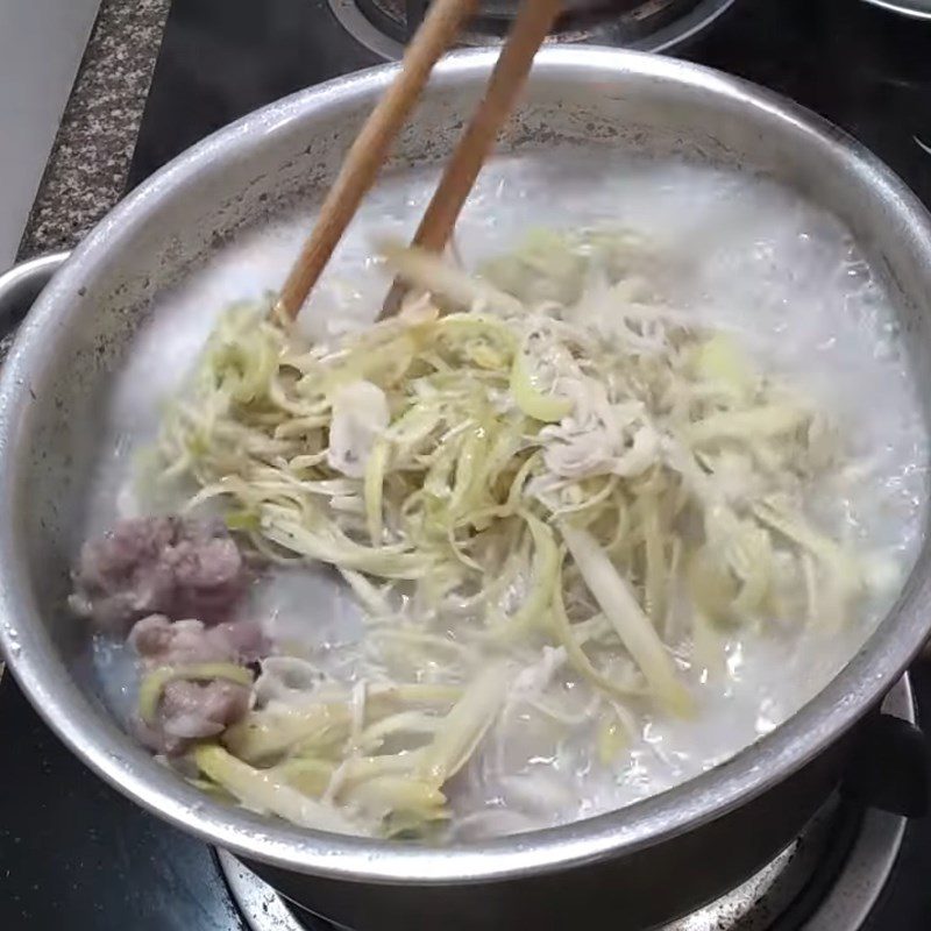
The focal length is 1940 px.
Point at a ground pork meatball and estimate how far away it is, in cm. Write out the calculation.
Location: (160, 573)
Opposite edges: (76, 582), (243, 563)
Size in the image = sqrt((243 - 76)^2 + (582 - 563)^2) = 168 px
Real size: about 4.4 cm
Distance = focal length * real size / size in the image = 1940 * 4.4 / 168 = 50.8 cm
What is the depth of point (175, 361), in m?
0.57
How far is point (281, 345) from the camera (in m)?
0.54
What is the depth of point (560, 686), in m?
0.49
